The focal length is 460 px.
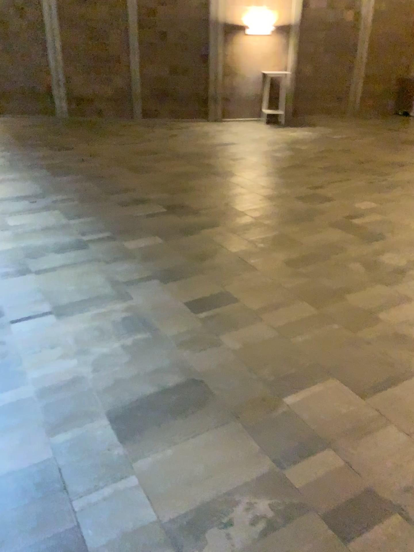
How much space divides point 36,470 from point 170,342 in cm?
119

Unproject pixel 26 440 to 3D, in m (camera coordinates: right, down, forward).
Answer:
(-0.91, 0.85, 2.31)

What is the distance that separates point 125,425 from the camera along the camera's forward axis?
95.0 inches

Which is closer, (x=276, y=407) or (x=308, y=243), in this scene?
(x=276, y=407)

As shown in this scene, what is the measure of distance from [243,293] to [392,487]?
1893 mm

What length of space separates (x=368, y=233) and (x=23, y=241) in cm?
358

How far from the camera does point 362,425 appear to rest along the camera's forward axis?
2.42 meters

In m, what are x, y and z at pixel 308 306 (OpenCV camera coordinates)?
(0.79, 0.28, 3.54)

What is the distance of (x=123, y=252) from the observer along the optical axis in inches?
174

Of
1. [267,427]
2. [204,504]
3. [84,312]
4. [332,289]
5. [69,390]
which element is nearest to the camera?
[204,504]

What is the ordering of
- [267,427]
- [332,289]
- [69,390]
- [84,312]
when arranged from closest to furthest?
[267,427], [69,390], [84,312], [332,289]

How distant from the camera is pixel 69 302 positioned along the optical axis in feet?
11.7

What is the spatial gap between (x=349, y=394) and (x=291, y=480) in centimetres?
73

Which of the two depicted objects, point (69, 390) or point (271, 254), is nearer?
point (69, 390)

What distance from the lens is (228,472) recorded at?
215 centimetres

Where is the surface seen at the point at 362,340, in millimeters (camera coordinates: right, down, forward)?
(1061, 481, 3123)

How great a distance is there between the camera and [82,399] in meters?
2.59

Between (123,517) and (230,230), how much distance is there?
3398 mm

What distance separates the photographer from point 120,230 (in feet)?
16.1

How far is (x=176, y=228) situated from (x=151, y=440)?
2.95 m

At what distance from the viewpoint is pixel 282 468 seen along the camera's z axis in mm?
2174

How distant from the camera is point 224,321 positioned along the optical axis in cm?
334

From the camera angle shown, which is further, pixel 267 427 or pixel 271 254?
pixel 271 254
